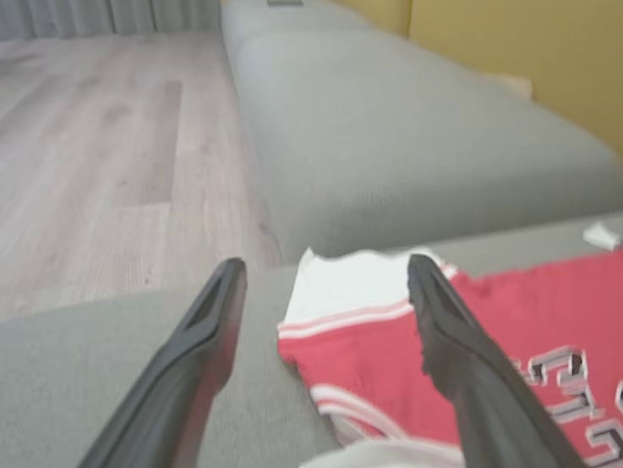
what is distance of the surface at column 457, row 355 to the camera 7.8 centimeters
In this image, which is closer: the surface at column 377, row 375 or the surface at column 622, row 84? the surface at column 377, row 375
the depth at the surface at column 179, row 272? 93.3 centimeters
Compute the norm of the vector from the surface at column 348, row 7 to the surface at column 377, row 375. 215.6 centimeters
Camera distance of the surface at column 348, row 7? 204.3 centimeters
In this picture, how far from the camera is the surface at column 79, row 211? 114.3 centimeters
